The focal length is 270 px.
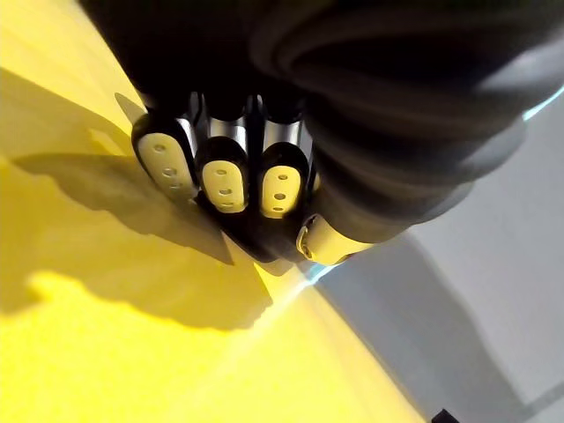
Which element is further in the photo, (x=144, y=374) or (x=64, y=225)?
(x=64, y=225)

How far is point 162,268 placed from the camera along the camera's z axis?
0.081 meters

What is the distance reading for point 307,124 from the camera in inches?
2.72

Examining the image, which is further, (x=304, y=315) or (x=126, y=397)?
(x=304, y=315)

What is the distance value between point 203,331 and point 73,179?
0.195ft

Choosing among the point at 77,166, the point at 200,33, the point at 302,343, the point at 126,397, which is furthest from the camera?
the point at 302,343

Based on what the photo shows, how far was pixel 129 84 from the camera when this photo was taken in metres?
0.150

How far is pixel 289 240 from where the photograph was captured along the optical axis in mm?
125

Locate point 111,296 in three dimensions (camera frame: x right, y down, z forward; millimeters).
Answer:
(-35, 15, 52)

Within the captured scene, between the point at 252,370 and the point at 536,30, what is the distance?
0.327ft

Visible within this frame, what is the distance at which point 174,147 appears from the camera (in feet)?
0.291

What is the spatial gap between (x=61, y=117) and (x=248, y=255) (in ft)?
0.298

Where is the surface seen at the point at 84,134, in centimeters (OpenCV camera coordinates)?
(-7.4, -3.2, 9.5)

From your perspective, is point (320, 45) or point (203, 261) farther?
point (203, 261)

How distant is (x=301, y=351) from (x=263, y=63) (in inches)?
4.45

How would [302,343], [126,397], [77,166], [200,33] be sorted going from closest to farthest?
[126,397], [200,33], [77,166], [302,343]

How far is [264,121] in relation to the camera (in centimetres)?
9.4

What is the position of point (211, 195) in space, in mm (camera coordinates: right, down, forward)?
(-31, -11, 107)

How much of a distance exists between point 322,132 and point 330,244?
49 millimetres

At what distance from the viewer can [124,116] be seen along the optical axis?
0.122m

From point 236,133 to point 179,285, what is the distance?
5.7cm

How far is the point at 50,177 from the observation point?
72 mm

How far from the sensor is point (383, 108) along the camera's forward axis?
51 mm
